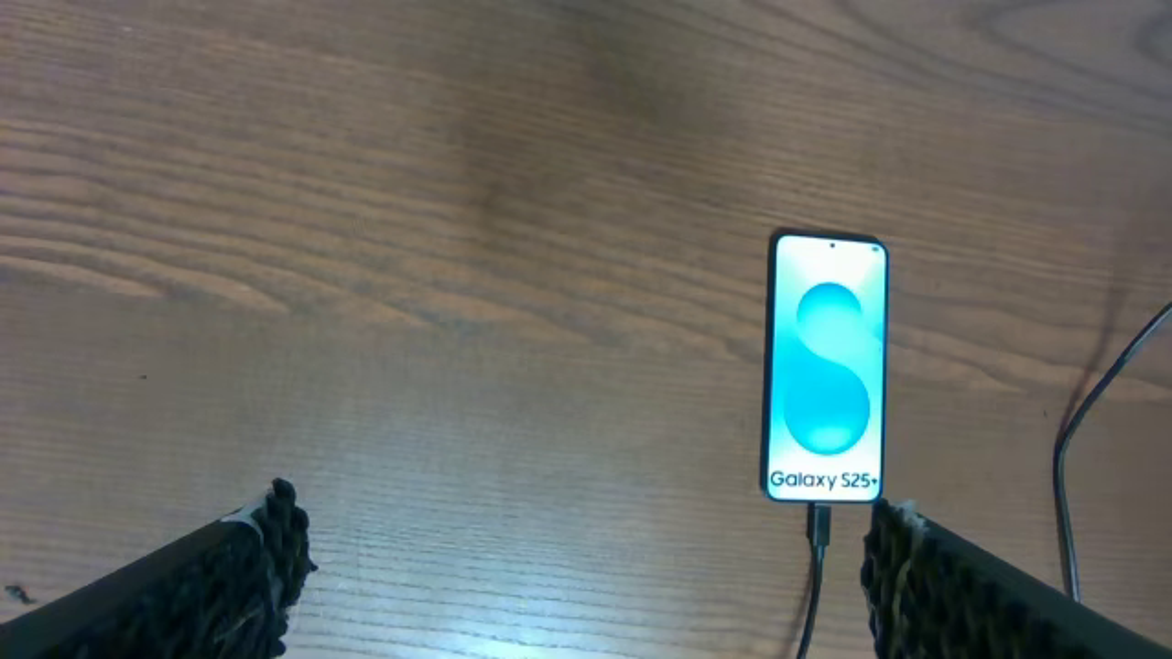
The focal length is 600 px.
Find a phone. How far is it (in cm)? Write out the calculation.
Location: (824, 440)
Edges: (821, 499), (827, 234)
Apparent size = sqrt((827 - 821)^2 + (499 - 234)^2) = 265 px
Actual size: about 15.7 cm
Distance = focal length * actual size / apparent size = 600 * 15.7 / 265 = 35.5 cm
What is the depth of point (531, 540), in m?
0.323
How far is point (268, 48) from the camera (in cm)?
31.3
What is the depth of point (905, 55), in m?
0.383
